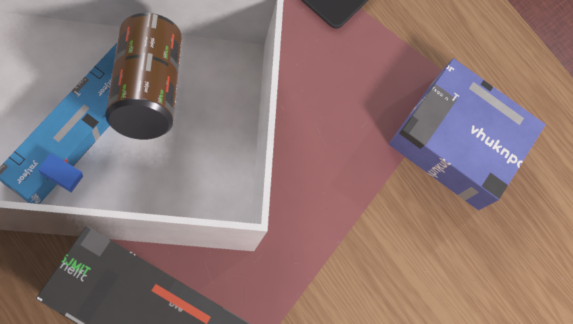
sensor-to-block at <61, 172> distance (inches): 27
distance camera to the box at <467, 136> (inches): 31
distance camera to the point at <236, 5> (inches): 29
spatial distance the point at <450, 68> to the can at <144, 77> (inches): 14
